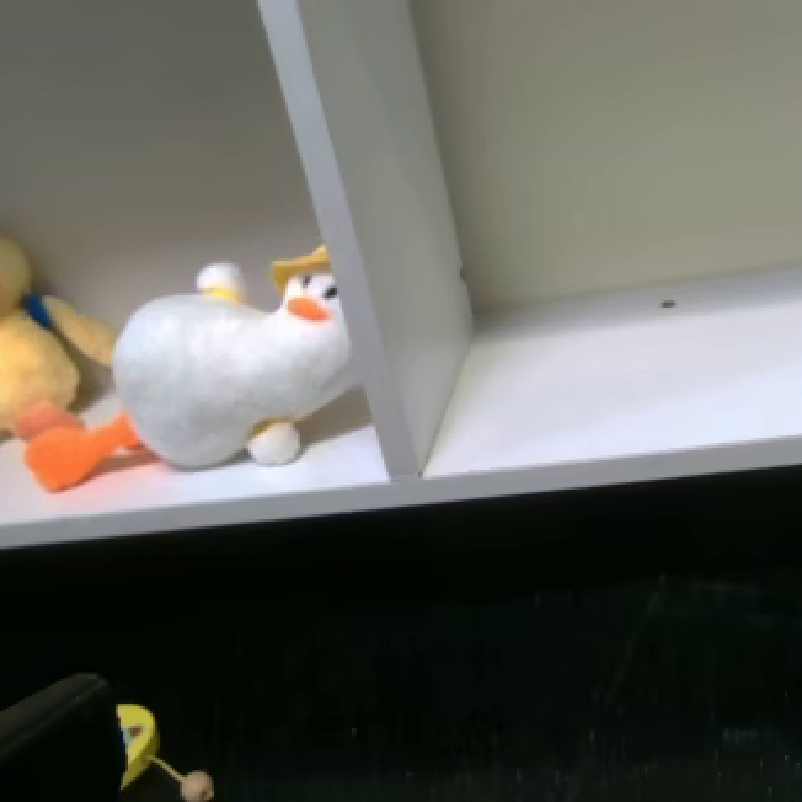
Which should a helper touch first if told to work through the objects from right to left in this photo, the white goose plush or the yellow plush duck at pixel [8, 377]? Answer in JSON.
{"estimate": "the white goose plush"}
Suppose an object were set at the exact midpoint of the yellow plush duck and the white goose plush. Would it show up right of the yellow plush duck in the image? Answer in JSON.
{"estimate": "yes"}
